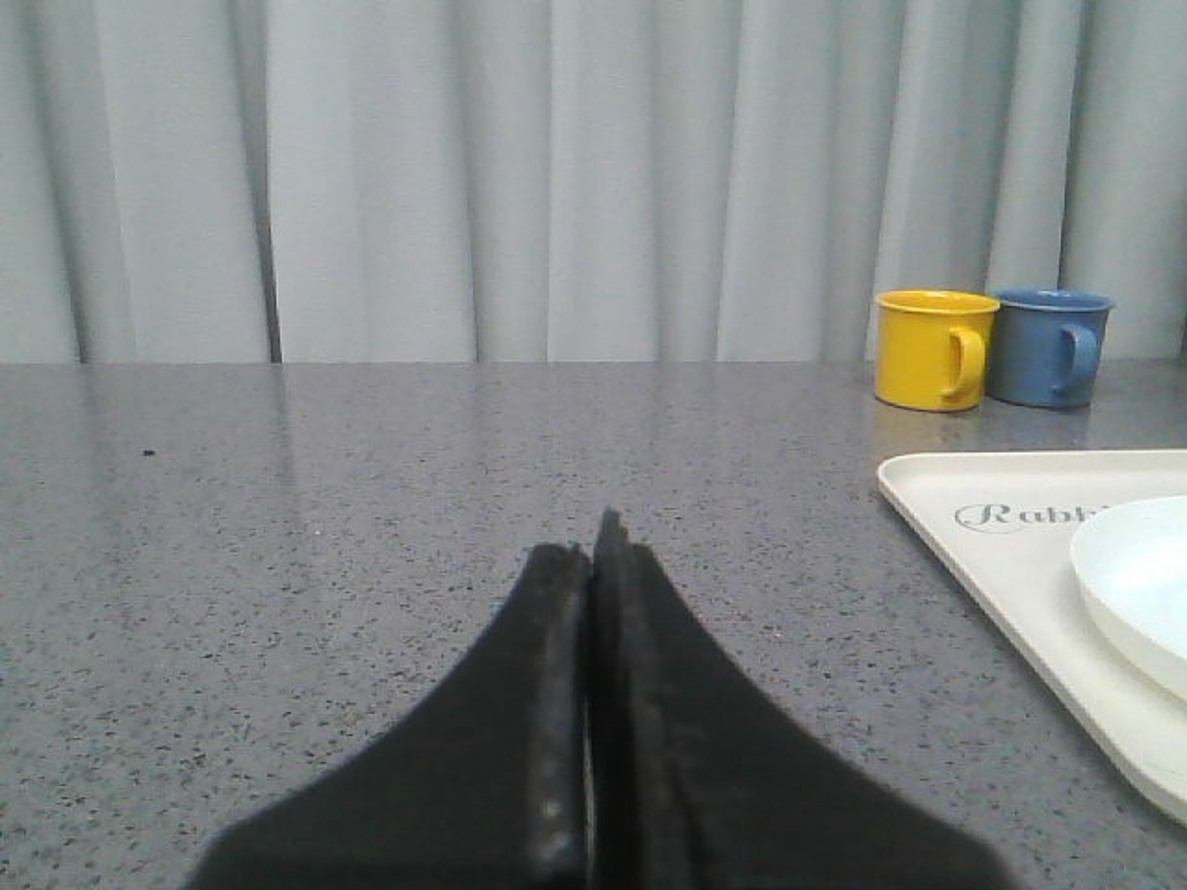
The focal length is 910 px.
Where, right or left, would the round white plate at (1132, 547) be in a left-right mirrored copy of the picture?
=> left
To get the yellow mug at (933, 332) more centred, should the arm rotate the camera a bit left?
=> no
